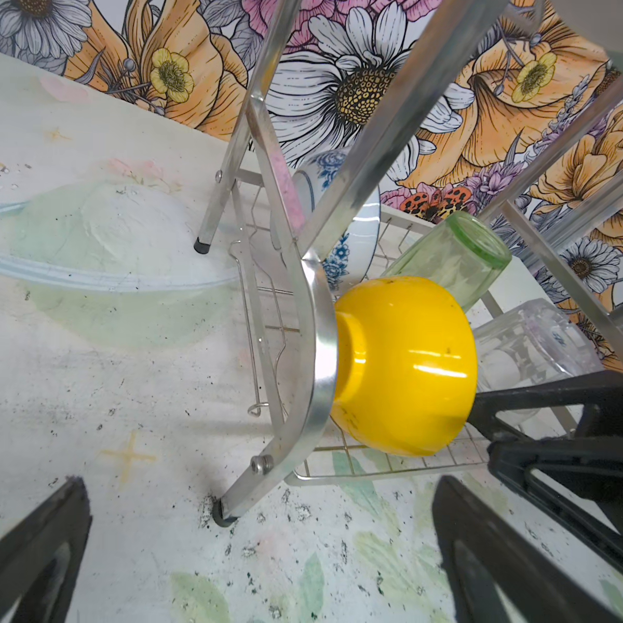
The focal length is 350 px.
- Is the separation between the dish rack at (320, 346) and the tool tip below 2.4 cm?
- No.
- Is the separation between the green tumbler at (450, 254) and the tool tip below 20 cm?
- No.
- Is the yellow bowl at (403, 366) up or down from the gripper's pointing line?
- Down.
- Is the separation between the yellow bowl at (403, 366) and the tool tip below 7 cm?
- No.
